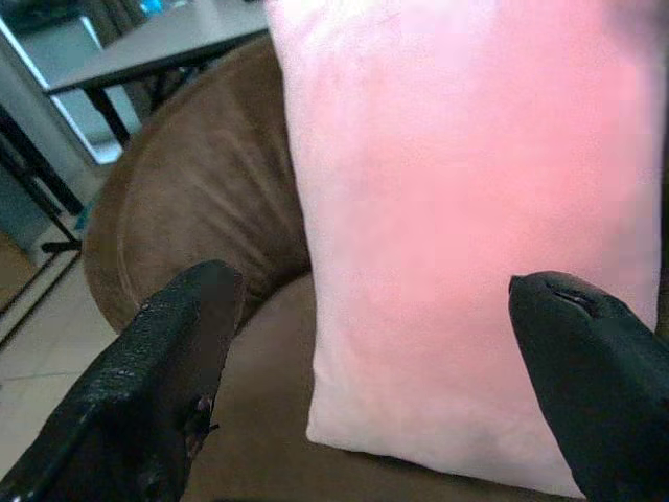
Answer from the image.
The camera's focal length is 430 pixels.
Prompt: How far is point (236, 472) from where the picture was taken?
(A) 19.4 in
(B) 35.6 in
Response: A

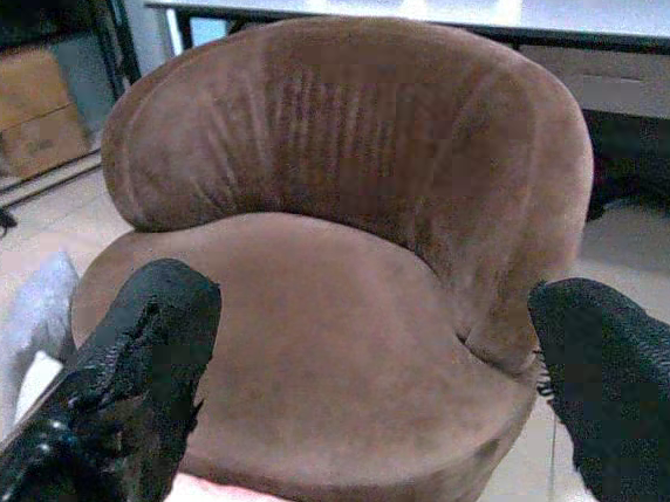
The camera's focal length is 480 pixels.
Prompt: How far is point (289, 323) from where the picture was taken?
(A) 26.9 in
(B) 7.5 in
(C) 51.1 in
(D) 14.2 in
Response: A

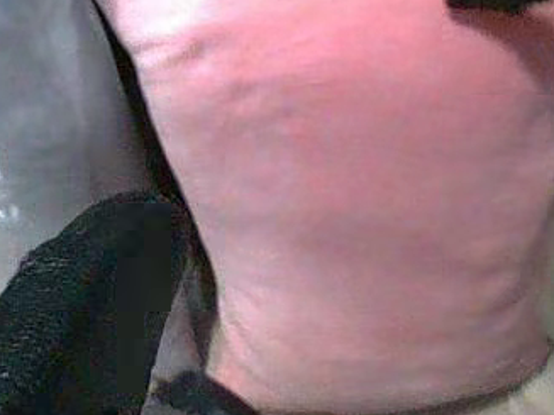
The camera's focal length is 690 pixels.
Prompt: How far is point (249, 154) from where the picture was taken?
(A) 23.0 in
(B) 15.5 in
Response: B

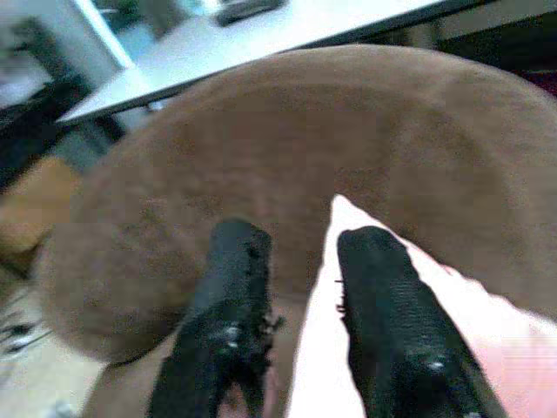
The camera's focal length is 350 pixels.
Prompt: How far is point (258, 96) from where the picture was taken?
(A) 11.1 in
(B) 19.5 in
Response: B

